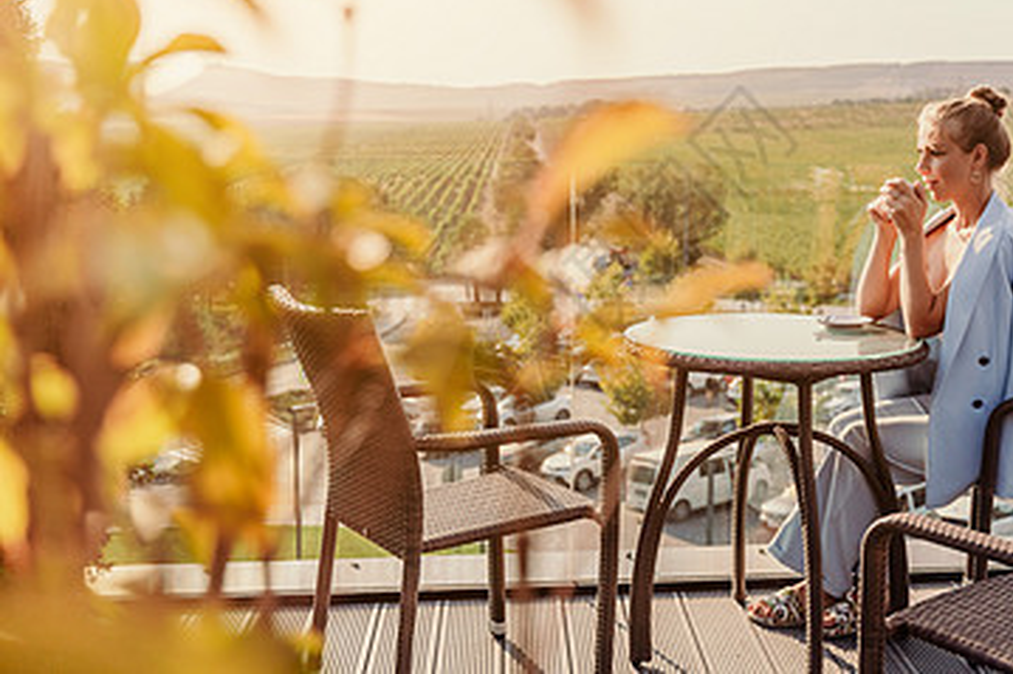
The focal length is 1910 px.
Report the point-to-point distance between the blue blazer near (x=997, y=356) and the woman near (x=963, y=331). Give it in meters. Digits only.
0.10
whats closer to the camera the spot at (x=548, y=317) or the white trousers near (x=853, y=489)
spot at (x=548, y=317)
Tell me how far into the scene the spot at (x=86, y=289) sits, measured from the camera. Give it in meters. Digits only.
1.95
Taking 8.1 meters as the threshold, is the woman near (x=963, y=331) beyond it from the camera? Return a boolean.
False
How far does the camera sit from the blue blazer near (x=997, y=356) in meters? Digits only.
4.45
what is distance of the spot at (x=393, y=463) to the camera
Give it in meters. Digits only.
3.98
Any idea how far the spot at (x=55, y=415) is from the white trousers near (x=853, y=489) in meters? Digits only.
3.01
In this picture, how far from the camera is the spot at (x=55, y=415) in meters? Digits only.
1.96
